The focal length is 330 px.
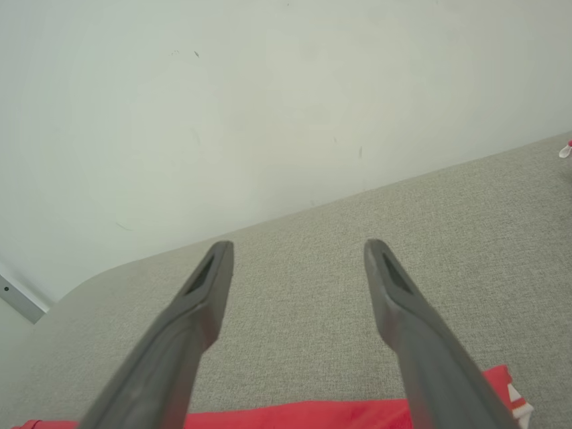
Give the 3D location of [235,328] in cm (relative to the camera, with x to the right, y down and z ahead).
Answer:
(-4.4, 10.1, 29.4)

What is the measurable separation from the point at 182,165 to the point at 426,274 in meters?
0.519

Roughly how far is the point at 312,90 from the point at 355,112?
2.93 inches

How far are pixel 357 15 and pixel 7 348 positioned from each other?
111.3 cm

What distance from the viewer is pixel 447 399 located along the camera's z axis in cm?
6.1

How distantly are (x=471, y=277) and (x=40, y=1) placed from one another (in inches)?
27.52

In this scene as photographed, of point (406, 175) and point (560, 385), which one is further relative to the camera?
point (406, 175)

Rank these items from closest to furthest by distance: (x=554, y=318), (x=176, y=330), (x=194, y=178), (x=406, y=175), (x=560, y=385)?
(x=176, y=330), (x=560, y=385), (x=554, y=318), (x=406, y=175), (x=194, y=178)

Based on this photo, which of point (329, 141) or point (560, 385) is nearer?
point (560, 385)

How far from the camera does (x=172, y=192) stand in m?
0.685

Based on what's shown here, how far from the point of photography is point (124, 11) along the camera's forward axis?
506 millimetres

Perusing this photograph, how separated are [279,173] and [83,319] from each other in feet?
1.212

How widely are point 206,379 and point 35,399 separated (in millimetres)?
242

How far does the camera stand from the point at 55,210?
2.637ft

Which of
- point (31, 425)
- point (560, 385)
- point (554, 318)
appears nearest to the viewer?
point (560, 385)

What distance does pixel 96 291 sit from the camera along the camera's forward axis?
554mm

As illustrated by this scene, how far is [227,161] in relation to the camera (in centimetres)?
61.1

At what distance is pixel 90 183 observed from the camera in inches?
28.61

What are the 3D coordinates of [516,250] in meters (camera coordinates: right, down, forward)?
(0.166, 0.026, 0.225)

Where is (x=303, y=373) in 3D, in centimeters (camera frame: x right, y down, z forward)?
(1.2, 10.9, 22.6)

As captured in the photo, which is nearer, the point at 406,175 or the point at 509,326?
the point at 509,326

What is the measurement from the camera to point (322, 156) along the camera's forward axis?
56.2 centimetres

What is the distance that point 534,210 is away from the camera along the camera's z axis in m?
0.250
